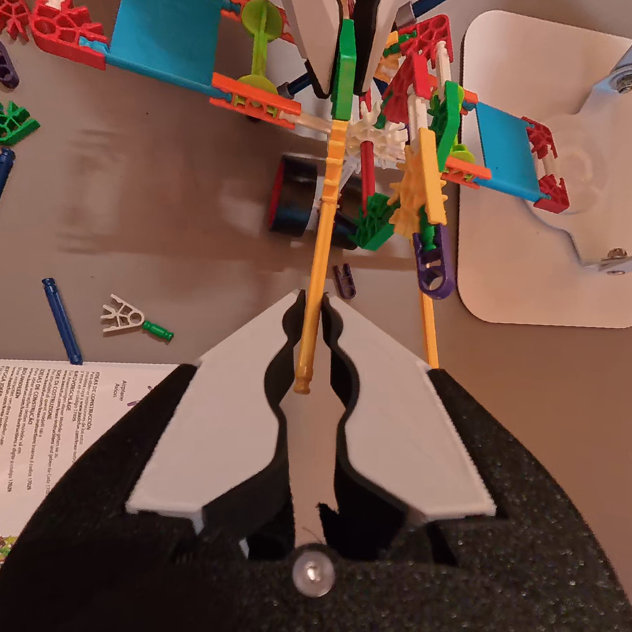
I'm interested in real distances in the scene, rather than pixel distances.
What is the Euclidean distance between pixel [403, 67] and pixel [360, 450]?
Answer:
149mm
What's the range from the camera to pixel [360, 450]?
Answer:
72mm
Out of pixel [546, 390] and pixel [429, 202], which one is the farther away?
Answer:
Pixel [546, 390]
From the camera, how far is pixel [403, 21]?
Answer:
184mm
Could you tell me how far apart pixel [620, 25] and pixel [60, 509] really are?
Answer:
458mm
What is the depth value of pixel [620, 25]?
Answer:
306mm
Does pixel [403, 67] sit beyond the 90mm mark from the camera? Answer yes or no.
Answer:
Yes
